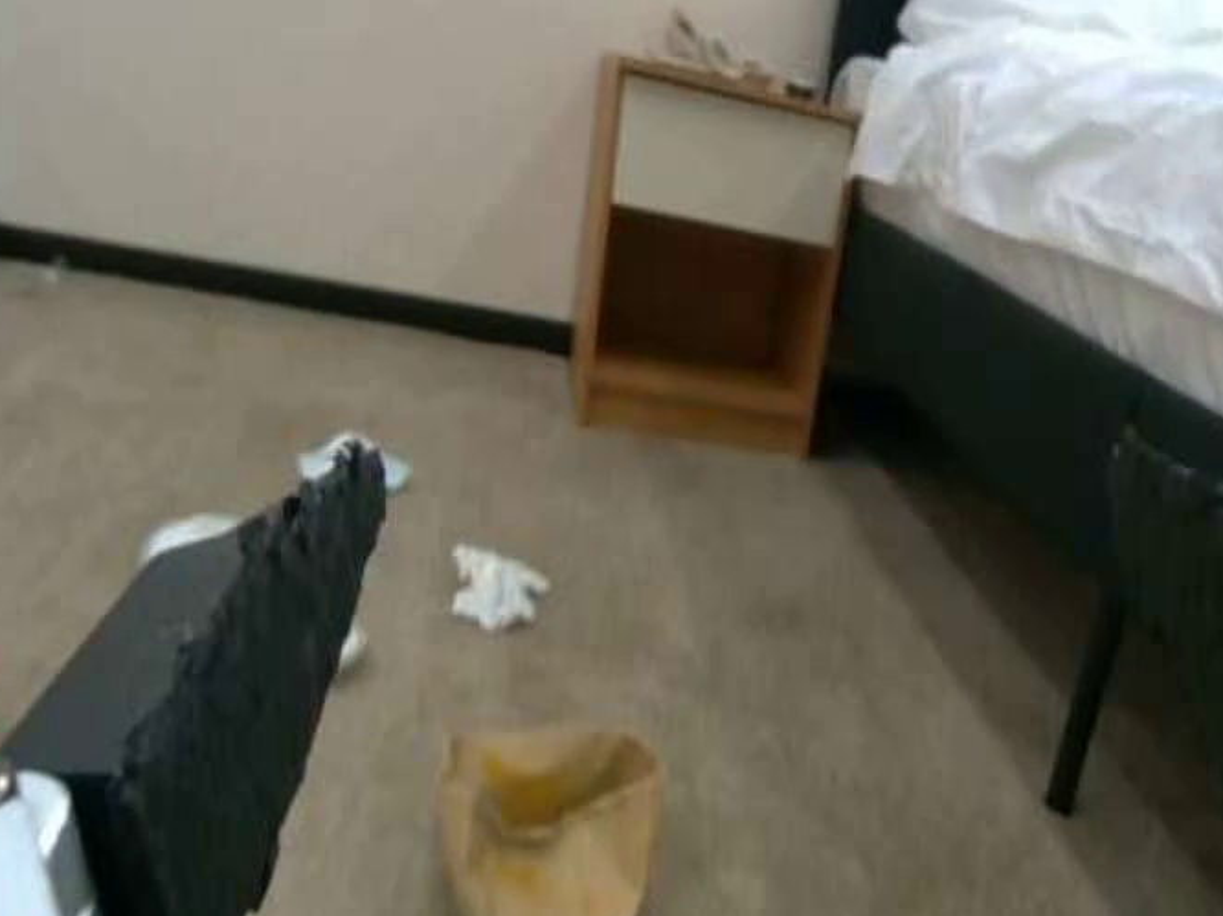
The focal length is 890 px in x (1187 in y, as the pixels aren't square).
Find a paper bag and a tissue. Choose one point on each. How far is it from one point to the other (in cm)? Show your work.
Paper bag: pixel (551, 830), depth ≈ 67.0 cm
Tissue: pixel (500, 582), depth ≈ 97.9 cm
Gap across the image ≈ 15.2 cm
Depth gap = 97.9 − 67.0 = 30.9 cm
Straight-line distance = √(gap across the image² + depth gap²) = √(15.2² + 30.9²) = 34.4 cm
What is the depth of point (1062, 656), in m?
1.128
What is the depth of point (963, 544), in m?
1.354
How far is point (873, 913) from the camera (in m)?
0.728
